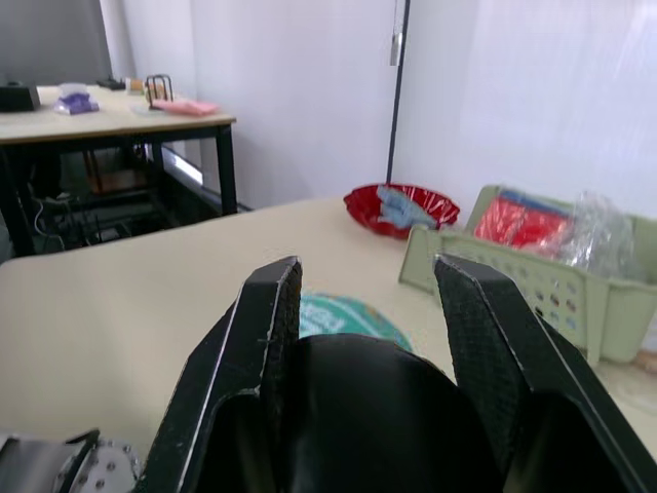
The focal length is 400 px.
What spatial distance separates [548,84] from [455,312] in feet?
2.799

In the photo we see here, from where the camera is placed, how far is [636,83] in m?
0.661

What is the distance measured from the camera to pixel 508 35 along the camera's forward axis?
812 mm

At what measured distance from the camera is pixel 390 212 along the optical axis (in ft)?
2.736

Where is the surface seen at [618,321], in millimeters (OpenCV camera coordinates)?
(331, 90, 452)

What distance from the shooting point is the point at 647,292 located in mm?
423

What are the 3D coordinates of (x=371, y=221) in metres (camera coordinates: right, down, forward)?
(0.080, -0.043, 0.786)

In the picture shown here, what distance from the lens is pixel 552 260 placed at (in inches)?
18.82

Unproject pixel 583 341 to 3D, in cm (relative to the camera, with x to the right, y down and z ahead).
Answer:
(31.1, 12.0, 48.4)

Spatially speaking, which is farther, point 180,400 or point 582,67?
point 582,67

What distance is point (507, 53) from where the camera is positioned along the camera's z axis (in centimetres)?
82.0

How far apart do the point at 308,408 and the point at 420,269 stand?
553mm

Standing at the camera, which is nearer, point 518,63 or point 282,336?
point 282,336

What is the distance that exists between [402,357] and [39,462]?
326mm

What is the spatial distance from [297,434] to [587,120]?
33.77 inches

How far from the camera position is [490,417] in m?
0.066

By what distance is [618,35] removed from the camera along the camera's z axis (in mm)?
669

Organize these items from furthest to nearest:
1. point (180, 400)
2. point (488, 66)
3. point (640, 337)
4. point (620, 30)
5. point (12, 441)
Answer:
1. point (488, 66)
2. point (620, 30)
3. point (640, 337)
4. point (12, 441)
5. point (180, 400)

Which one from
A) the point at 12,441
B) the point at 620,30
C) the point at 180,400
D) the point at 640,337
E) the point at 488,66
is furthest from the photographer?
the point at 488,66

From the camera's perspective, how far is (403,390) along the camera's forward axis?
7.0cm

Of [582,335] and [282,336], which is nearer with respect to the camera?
[282,336]

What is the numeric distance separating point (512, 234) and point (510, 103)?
344 millimetres

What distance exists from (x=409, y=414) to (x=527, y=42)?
3.017 feet
